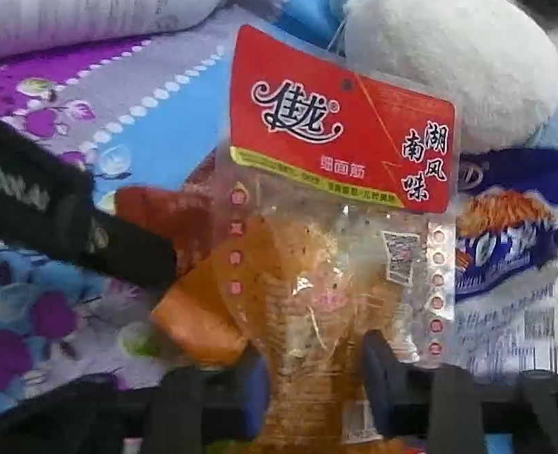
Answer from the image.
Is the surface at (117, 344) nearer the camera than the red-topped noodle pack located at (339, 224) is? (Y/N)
N
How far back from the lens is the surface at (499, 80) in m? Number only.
0.231
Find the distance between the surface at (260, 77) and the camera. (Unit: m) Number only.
0.141
